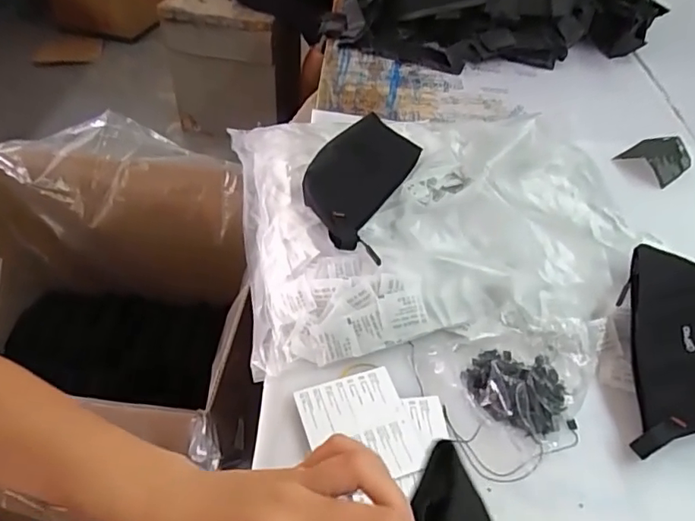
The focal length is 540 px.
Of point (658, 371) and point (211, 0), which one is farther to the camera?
point (211, 0)

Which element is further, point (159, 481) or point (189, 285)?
point (189, 285)

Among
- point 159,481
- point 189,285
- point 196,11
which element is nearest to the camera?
point 159,481

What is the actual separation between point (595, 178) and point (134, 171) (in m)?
0.776

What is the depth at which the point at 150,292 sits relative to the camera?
121.6 cm

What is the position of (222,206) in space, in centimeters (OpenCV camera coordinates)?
(-23.5, -10.0, 100.0)

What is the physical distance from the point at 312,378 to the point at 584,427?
0.251 m

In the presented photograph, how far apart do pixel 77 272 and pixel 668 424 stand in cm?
114.7

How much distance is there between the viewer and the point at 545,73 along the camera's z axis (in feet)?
3.391

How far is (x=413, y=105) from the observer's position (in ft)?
2.930

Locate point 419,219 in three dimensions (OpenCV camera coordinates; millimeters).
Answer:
(76, -43, 568)

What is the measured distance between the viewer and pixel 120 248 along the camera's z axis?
112.1 cm

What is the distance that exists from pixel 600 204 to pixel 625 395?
254 mm

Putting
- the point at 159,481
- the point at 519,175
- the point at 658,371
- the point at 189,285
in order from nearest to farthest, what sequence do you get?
the point at 159,481
the point at 658,371
the point at 519,175
the point at 189,285

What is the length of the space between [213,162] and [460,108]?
459mm

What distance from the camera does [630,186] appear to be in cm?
78.2

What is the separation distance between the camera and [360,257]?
0.523 meters

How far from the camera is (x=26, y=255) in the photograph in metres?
1.172

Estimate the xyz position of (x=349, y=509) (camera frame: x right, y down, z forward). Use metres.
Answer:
(0.001, 0.107, 0.230)

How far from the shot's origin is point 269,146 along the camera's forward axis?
2.261 feet

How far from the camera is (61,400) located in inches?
13.18

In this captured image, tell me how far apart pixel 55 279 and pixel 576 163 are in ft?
3.601
